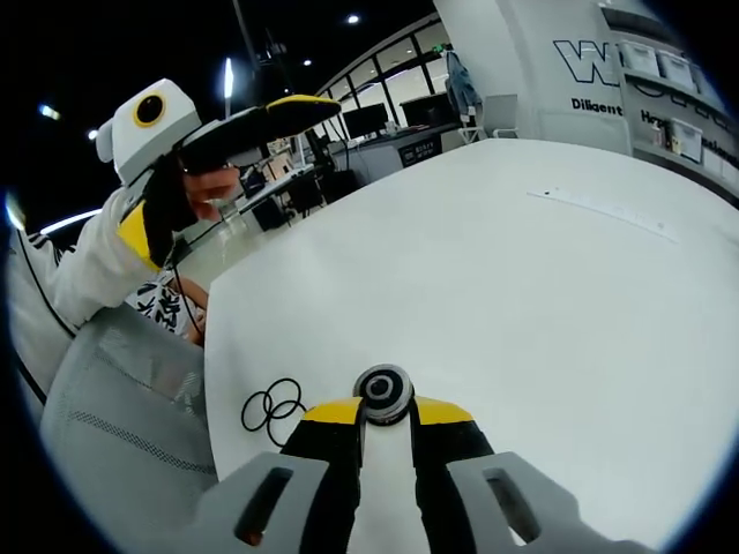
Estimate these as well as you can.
Q1. Is pixel x=547, y=305 at a shallower depth than pixel x=478, y=236?
A1. yes

Q2. Please tell me the depth of pixel x=296, y=174 as seen from the camera. Answer in inches.
A2. 25.1

Q3. For this photo, is pixel x=203, y=369 or pixel x=344, y=113 closer to the camera?
A3. pixel x=203, y=369

Q4. Pick the farther one: pixel x=540, y=453 or pixel x=349, y=246.
A4. pixel x=349, y=246

Q5. Between pixel x=203, y=369 and pixel x=547, y=305, what's the distance (inches)?
A5. 16.8

Q6. Could you tell me how far apart pixel x=540, y=453 and pixel x=349, y=246 really are (inches)?
A6. 14.2

